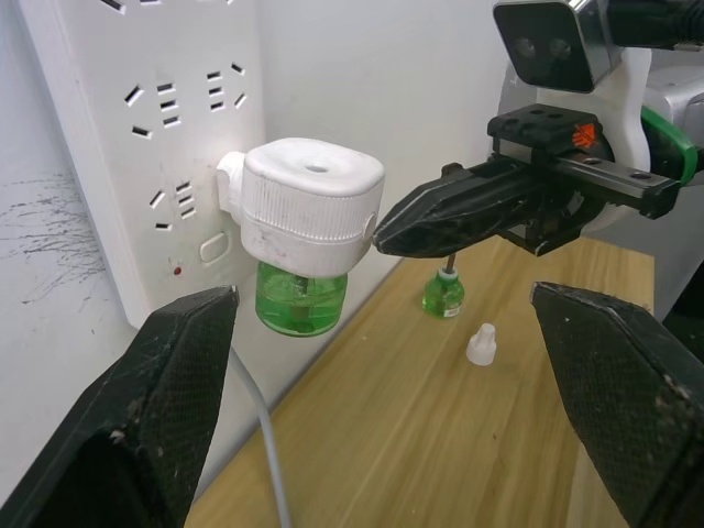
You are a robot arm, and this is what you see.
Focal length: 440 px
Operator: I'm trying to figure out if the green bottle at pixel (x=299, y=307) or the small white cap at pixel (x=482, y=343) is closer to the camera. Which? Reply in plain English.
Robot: The green bottle is closer to the camera.
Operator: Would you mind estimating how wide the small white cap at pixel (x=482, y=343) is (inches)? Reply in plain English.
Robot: That'd be about 1.0 in.
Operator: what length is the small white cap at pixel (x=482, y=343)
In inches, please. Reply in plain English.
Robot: Looks like 1.7 in.
